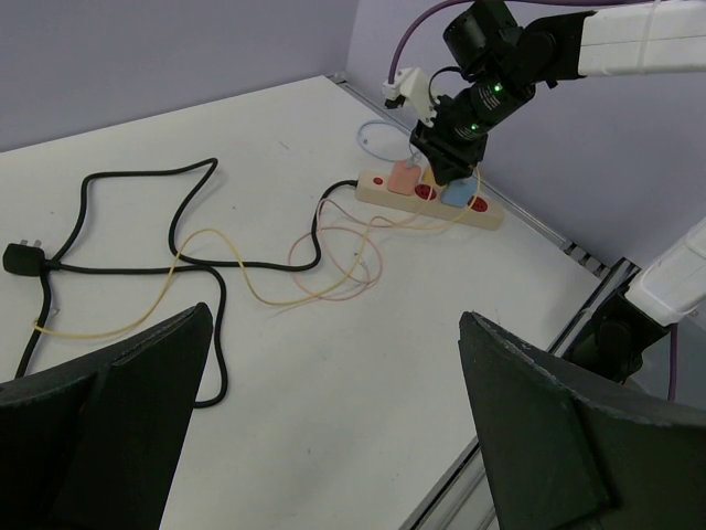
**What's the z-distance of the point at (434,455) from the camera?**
~46.0 cm

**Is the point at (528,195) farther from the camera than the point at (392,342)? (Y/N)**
Y

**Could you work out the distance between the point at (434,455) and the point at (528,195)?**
~55.8 cm

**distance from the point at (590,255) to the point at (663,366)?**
~22.9 cm

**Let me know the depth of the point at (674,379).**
~59.7 cm

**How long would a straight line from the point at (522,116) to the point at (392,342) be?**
~49.7 cm

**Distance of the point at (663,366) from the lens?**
~62.1 cm

